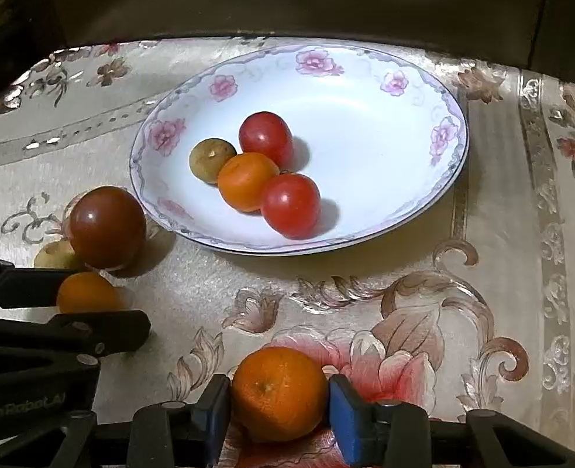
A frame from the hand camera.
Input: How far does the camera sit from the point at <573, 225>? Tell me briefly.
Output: The depth of the point at <573, 225> is 197 mm.
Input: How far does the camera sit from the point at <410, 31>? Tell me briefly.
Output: The depth of the point at <410, 31> is 292 mm.
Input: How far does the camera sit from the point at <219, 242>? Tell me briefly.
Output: The depth of the point at <219, 242> is 177 mm.
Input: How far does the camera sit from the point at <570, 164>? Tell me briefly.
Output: The depth of the point at <570, 164> is 227 mm.
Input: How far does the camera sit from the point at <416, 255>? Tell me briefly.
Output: The depth of the point at <416, 255> is 198 mm.
